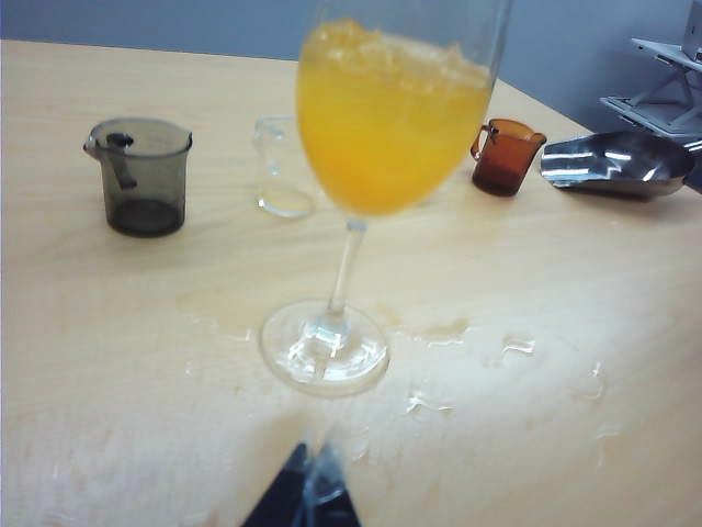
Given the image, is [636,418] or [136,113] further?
[136,113]

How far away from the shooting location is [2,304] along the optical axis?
263 mm

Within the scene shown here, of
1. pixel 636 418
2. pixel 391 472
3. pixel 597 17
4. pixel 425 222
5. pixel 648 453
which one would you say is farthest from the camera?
pixel 597 17

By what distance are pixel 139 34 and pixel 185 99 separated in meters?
1.262

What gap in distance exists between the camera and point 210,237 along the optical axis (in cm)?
34.9

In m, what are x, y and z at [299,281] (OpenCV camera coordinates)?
(-0.040, 0.011, 0.331)

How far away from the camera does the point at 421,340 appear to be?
310 mm

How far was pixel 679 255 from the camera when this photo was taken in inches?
19.20

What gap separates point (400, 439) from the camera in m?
0.249

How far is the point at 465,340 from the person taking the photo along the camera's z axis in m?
0.319

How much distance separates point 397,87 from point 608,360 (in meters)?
0.258

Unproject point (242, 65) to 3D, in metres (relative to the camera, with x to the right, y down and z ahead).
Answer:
(-0.156, -0.266, 0.666)

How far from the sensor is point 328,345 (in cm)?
28.9

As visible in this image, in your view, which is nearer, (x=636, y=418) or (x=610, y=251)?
(x=636, y=418)

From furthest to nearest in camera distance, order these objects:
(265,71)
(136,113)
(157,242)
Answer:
(265,71) > (136,113) > (157,242)

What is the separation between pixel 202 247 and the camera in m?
0.338

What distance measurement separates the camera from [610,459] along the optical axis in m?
0.268

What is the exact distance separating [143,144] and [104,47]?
355 millimetres

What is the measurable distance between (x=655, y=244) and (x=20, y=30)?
5.428 feet

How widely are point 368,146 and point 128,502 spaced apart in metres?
0.168

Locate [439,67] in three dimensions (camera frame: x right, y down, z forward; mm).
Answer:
(27, -68, 172)

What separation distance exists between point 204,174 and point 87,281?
156 mm

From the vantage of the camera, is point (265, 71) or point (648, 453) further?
point (265, 71)
